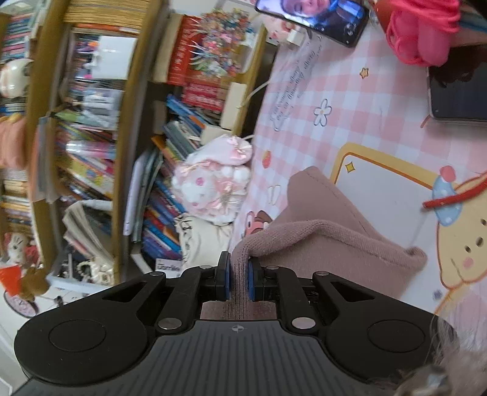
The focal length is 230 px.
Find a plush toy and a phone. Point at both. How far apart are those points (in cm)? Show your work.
Plush toy: pixel (210, 182), depth ≈ 50.1 cm
Phone: pixel (345, 22), depth ≈ 20.7 cm
Difference in the image plane ≈ 28.6 cm
Depth difference = 50.1 - 20.7 = 29.4 cm
Total distance = sqrt(difference in the image plane^2 + depth difference^2) = sqrt(28.6^2 + 29.4^2) = 41.0 cm
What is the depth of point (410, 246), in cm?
15.7
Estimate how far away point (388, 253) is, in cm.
14.7
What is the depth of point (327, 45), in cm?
28.2
